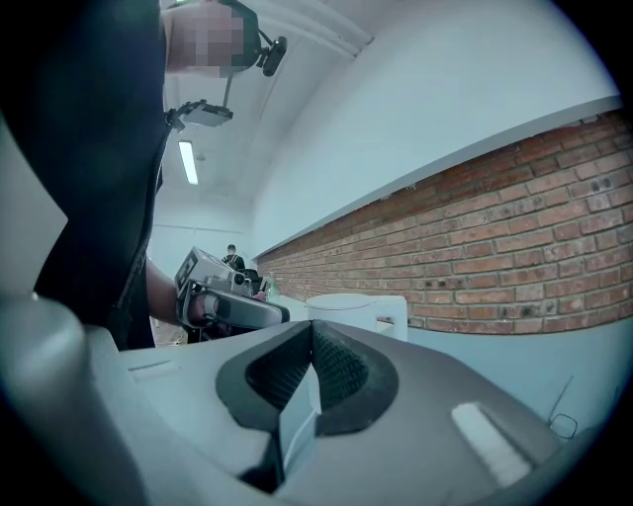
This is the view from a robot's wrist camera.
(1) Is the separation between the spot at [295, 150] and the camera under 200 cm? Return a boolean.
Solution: true
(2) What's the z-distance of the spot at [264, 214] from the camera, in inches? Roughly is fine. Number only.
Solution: 101
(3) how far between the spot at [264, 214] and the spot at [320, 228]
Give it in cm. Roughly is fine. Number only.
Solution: 165
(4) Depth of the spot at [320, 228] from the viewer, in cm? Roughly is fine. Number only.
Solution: 129
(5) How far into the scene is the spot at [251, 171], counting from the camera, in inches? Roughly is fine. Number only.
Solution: 106
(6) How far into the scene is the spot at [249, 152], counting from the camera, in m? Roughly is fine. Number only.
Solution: 2.20
